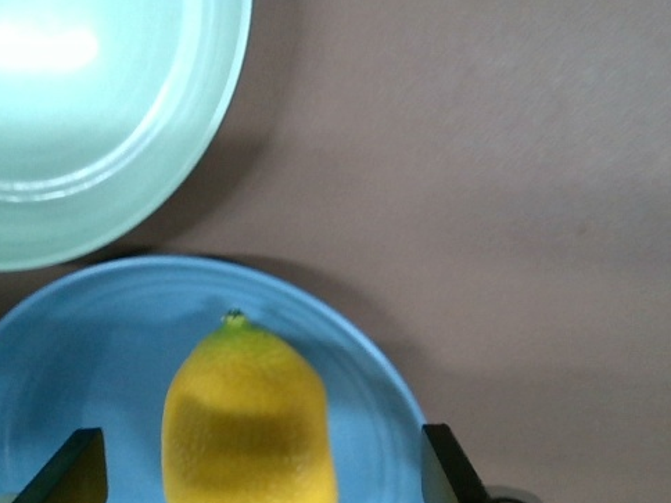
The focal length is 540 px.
[request] For a student exercise: find the displacement, in the gripper frame, from the fingertips to the lemon. Use inches.
[reply] left: 0.2, down: 0.4 and back: 0.1
